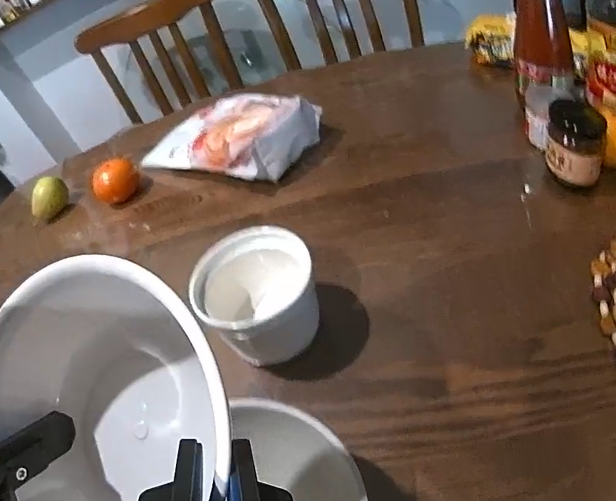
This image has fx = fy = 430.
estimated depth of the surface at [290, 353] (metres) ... 0.29
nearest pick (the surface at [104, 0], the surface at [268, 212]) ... surface at [268, 212]
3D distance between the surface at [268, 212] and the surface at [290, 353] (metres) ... 0.17
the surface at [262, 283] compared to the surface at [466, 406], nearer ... surface at [466, 406]
